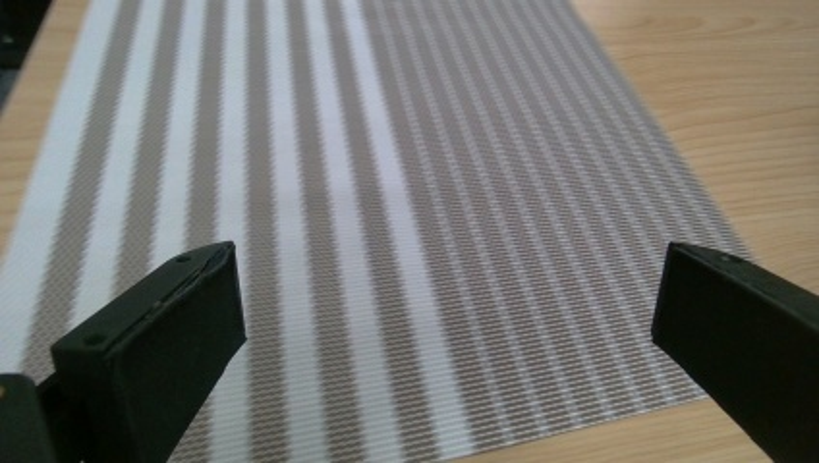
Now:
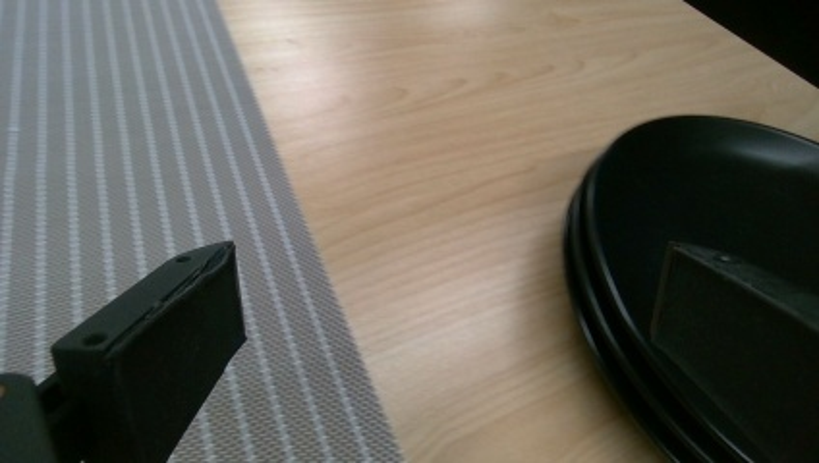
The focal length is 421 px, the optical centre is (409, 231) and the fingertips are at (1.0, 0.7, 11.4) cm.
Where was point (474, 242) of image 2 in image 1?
[799, 152]
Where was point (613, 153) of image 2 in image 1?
out of view
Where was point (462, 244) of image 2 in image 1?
[788, 151]
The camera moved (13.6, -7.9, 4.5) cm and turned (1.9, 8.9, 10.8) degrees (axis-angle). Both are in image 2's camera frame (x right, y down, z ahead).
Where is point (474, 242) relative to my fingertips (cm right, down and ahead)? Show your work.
Same point in image 1: (799, 152)
Lens distortion: small
With the camera's turn undone = (799, 152) rotated by (-1.9, -8.9, -10.8) degrees = (673, 117)
Shift in x = 673 - 474 = 199 px
Pixels from centre = 673 - 409 = 264 px
Depth = (focal length * move right - pixels from centre * move ahead) / shift = (421 * 13.6 - 264 * 4.5) / 199 = (5725.6 - 1188) / 199 = 4537.6 / 199 = 22.8 cm
Right of the camera = (x - centre x) * depth / focal length = (474 - 409) * 22.8 / 421 = 3.5 cm
Down from the camera = (y - centre y) * depth / focal length = (242 - 231) * 22.8 / 421 = 0.6 cm
Offset = (right, down, depth) - fingertips = (3.5, 0.6, 22.8) - (1.0, 0.7, 11.4) = (2.5, -0.1, 11.4) cm
Is that point where the fingertips would close? no
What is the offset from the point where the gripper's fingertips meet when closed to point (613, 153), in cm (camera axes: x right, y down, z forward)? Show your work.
Same point in image 1: out of view, so can't triangulate
Depth ≈ 21.2 cm
Right of the camera = (x - centre x) * depth / focal length = (613 - 409) * 21.2 / 421 = 10.3 cm
Down from the camera = (y - centre y) * depth / focal length = (153 - 231) * 21.2 / 421 = -3.9 cm
Offset = (right, down, depth) - fingertips = (10.3, -3.9, 21.2) - (1.0, 0.7, 11.4) = (9.3, -4.6, 9.8) cm
Is that point where the fingertips would close? no
